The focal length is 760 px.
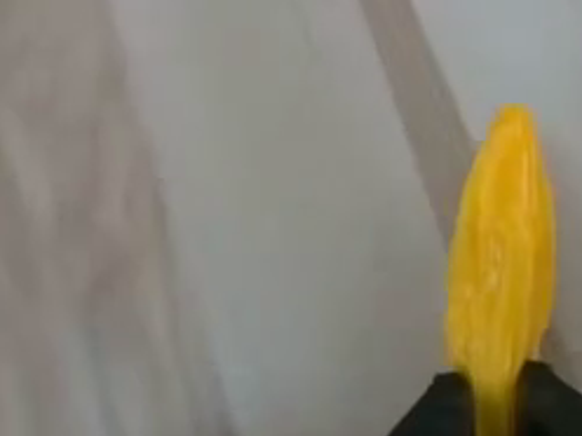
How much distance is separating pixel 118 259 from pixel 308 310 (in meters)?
0.037

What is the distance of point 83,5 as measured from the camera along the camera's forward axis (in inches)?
6.24

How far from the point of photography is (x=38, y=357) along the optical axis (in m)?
0.145

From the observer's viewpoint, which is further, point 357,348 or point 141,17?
point 141,17

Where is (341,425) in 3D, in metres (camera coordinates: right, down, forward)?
(0.009, 0.036, 0.131)

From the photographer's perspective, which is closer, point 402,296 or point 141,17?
point 402,296

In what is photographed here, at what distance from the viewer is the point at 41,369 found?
14.4 centimetres

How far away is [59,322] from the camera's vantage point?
145 millimetres

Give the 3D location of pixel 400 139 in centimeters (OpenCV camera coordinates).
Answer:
(2.0, -1.4, 14.0)

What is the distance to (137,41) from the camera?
15.5 centimetres

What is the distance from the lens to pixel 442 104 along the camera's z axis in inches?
5.50

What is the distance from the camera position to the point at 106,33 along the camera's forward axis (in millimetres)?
156

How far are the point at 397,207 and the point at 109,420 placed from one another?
0.064 meters

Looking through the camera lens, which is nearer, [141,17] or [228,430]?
[228,430]

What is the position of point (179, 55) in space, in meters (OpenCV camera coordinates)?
(-0.020, -0.031, 0.152)

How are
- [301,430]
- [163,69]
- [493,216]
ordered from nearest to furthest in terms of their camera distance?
[493,216], [301,430], [163,69]

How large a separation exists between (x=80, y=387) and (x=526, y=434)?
0.283ft

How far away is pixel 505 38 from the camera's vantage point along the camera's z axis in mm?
140

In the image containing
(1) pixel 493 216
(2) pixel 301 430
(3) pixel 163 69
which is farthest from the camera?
(3) pixel 163 69

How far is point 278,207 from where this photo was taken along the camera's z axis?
0.142m

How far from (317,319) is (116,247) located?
0.040 metres

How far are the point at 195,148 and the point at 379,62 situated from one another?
0.038 meters

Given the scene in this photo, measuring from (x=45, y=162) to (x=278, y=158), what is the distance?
44 mm
